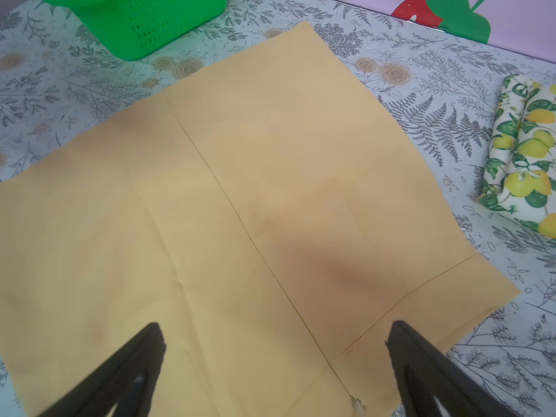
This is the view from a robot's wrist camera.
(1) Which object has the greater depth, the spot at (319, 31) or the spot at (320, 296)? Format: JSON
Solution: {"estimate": "spot at (319, 31)"}
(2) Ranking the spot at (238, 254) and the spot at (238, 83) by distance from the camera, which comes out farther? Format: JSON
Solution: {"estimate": "spot at (238, 83)"}
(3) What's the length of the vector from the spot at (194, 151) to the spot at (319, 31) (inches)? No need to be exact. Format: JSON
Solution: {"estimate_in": 11}
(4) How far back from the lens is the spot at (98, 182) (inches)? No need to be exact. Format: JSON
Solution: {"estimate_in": 11}
